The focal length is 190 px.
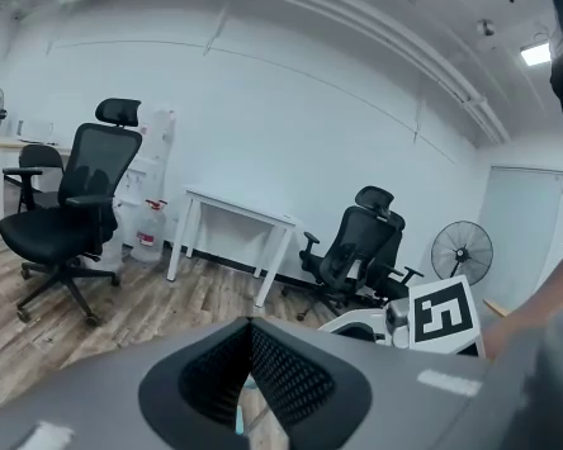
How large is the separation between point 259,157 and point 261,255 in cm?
94.1

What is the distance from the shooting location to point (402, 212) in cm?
206.7

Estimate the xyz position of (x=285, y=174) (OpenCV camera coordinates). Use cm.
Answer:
(4.7, -46.8, 176.3)

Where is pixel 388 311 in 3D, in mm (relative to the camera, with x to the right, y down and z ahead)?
(126, 97, 203)

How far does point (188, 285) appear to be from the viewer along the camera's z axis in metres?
1.33

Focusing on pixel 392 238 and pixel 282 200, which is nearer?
pixel 282 200

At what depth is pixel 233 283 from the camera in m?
1.63

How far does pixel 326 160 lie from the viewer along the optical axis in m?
1.80

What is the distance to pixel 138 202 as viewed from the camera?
1.34 m

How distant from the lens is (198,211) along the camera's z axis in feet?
5.39

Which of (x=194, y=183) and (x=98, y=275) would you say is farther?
(x=194, y=183)

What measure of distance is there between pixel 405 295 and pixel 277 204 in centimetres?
145.7

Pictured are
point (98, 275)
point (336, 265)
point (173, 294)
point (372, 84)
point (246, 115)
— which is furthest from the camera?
point (372, 84)

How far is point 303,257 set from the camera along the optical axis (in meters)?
1.78

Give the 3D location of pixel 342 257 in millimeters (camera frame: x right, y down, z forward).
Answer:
(471, 247, 1458)

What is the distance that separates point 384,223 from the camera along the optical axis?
1.37 meters

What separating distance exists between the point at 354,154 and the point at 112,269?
2303mm

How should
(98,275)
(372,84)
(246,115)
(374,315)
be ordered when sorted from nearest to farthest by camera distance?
(374,315) < (98,275) < (246,115) < (372,84)

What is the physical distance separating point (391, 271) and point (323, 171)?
3.607 ft

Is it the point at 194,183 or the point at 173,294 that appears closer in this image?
the point at 173,294

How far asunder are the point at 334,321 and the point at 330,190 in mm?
1734

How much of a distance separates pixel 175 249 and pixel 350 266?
1287 millimetres

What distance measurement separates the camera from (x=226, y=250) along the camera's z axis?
1837 mm
